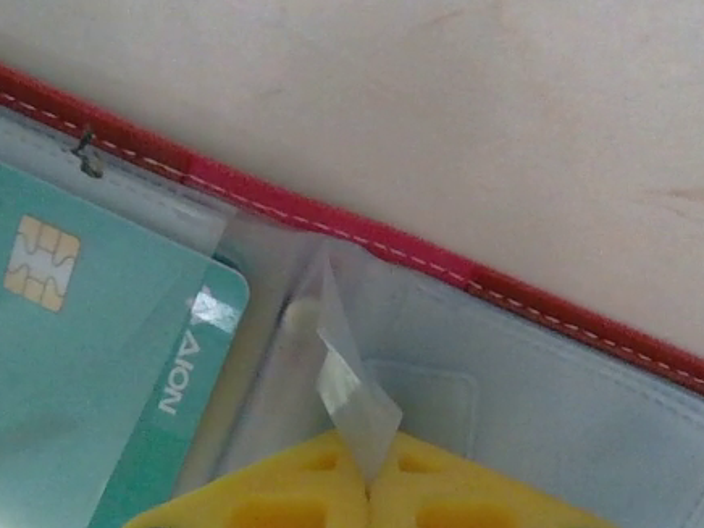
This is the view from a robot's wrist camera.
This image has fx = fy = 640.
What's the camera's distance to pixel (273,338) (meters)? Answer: It's about 0.090 meters away.
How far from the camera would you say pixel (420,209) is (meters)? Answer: About 0.090 meters.
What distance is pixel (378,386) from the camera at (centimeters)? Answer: Estimated at 8.4 centimeters.
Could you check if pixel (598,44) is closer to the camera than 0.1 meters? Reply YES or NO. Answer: YES
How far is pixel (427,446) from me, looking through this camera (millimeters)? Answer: Maybe 85 millimeters.
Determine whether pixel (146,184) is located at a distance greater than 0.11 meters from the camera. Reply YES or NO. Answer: NO
